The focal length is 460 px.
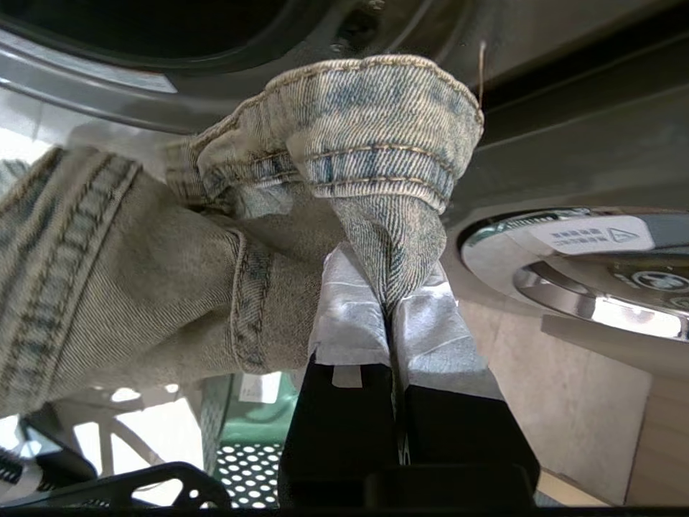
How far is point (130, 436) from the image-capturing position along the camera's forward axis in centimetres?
75.5

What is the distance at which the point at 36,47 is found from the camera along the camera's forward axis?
419mm

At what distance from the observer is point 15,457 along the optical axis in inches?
18.87

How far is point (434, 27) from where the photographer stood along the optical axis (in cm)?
27.6

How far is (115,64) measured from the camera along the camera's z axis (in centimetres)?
42.4

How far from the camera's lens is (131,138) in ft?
1.623

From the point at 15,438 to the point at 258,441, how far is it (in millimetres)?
426

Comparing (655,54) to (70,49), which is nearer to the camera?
(655,54)

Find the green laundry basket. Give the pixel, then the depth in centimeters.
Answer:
(253, 460), 80.3 centimeters

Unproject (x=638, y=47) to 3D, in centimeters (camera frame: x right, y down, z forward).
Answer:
(14.5, -10.4, 22.9)

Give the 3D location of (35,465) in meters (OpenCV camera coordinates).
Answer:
(-0.330, 0.221, 0.490)

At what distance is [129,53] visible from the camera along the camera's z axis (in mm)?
418

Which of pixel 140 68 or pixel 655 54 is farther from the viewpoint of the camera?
pixel 140 68

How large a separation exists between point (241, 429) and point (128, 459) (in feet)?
0.625

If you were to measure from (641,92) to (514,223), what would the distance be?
200mm

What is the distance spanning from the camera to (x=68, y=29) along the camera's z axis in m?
0.415

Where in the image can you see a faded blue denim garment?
[95, 273]

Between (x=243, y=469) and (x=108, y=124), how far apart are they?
0.586 meters
